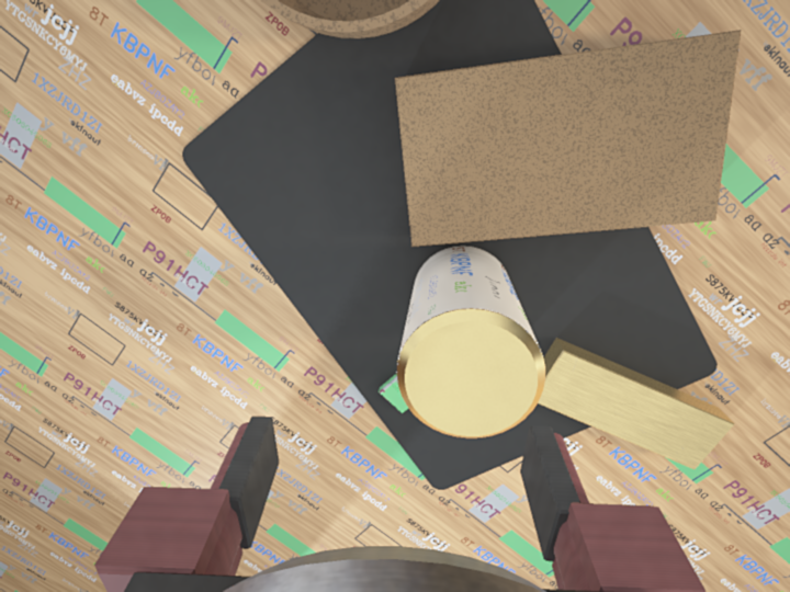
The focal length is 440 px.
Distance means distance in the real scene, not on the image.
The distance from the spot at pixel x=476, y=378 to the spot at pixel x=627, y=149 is 15.2 cm.
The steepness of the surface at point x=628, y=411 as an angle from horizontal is 0°.
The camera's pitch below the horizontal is 69°.
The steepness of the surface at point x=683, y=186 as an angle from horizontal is 0°.
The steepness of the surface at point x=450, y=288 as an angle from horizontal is 90°.
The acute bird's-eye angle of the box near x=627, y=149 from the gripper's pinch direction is 8°.
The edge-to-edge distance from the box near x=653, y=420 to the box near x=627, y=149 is 8.2 cm.
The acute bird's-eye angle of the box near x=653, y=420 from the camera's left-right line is 22°.
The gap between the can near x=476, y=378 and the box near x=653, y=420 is 4.3 cm.
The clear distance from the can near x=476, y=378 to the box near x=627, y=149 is 0.9 cm.
